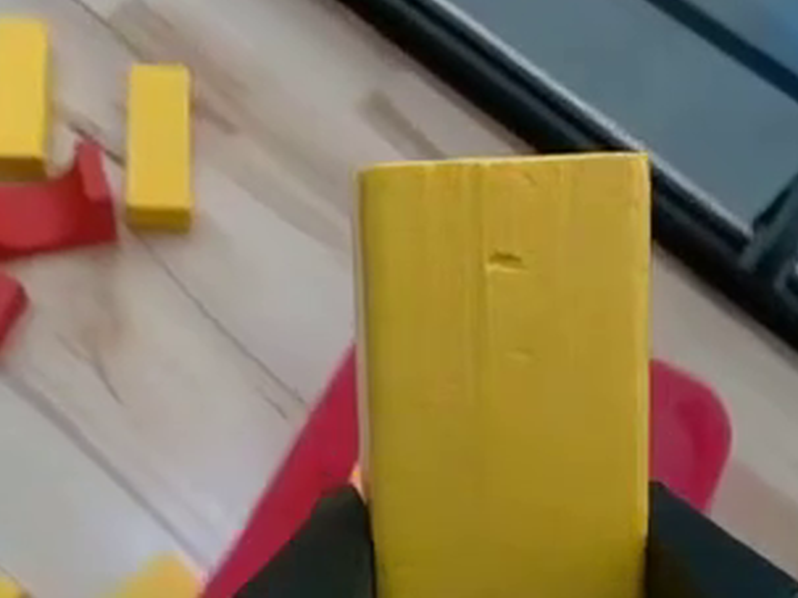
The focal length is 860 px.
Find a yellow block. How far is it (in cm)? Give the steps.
Pixel: (501, 433)
Opposite edges: (362, 441), (649, 441)
Size in the image = 649 - 362 = 287 px
True size ~ 3.0 cm
Depth = focal length * true size / size in the image = 860 * 3.0 / 287 = 9.0 cm
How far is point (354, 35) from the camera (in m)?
0.425
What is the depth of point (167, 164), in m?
0.355
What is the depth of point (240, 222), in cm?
36.7
